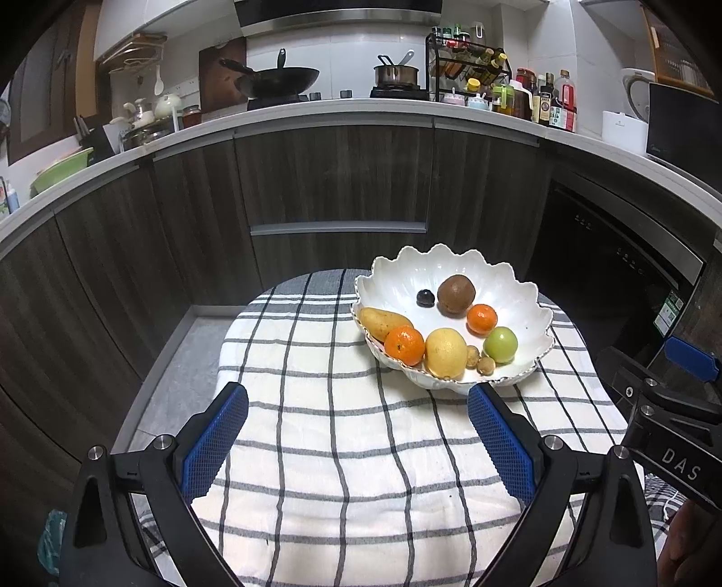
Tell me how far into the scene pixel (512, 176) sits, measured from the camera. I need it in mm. ~714mm
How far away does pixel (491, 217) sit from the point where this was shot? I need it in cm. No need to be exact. ~81cm
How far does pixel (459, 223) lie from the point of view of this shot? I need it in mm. ~837mm
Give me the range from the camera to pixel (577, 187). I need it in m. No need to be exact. ~0.54m
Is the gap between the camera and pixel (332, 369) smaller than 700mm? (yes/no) yes
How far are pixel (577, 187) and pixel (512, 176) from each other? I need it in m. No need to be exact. ~0.23m
